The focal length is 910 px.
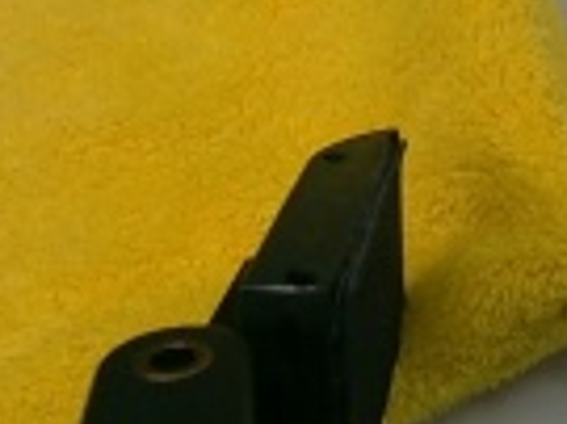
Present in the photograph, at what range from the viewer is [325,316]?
0.07m

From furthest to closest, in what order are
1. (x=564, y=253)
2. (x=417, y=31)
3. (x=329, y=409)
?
(x=417, y=31) > (x=564, y=253) > (x=329, y=409)

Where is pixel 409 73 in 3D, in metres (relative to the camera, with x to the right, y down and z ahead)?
(0.019, -0.021, 0.134)

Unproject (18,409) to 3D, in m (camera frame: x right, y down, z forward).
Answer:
(-0.032, 0.024, 0.126)

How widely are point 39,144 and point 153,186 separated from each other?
0.097ft

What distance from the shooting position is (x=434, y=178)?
0.12 meters

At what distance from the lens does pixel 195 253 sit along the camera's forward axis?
13.2 cm

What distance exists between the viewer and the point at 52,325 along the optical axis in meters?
0.14

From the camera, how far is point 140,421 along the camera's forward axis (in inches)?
2.62

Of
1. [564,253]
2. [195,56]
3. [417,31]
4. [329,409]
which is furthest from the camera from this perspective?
[195,56]

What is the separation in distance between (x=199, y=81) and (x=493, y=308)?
0.08 meters

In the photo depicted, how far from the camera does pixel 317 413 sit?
7.4cm

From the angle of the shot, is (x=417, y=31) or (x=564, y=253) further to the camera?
(x=417, y=31)

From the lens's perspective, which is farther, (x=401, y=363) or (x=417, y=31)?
(x=417, y=31)

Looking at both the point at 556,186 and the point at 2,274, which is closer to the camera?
the point at 556,186

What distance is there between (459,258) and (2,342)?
6.7cm

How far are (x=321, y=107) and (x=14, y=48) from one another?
7.0 centimetres

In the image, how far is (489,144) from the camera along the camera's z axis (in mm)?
114

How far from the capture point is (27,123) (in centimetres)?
17.1

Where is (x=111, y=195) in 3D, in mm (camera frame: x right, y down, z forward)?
(-25, -3, 150)

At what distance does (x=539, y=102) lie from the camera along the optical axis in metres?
0.11
